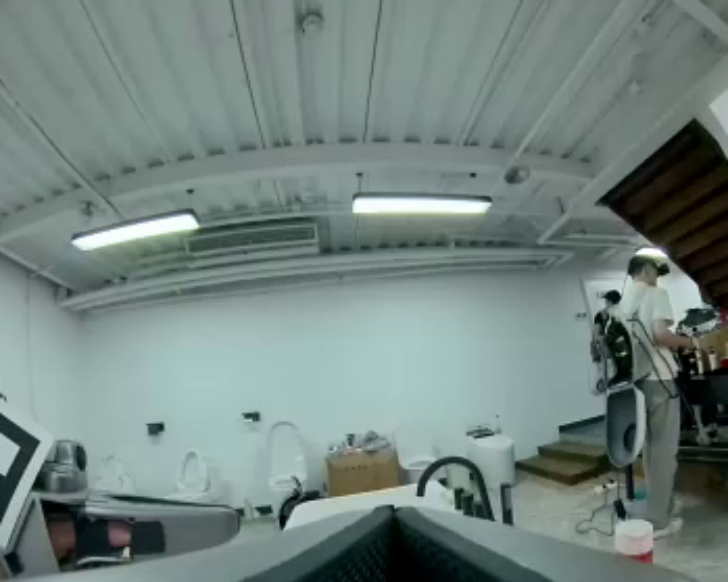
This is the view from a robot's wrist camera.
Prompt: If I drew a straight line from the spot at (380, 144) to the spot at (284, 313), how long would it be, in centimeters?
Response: 299.5 centimeters

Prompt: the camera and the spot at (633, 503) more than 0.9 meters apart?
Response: Yes

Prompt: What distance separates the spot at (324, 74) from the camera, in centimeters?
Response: 265.9 centimeters

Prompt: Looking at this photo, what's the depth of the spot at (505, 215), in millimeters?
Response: 5114 millimeters

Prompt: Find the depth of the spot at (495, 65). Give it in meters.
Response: 2.607 meters

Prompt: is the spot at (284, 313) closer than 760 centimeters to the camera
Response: Yes

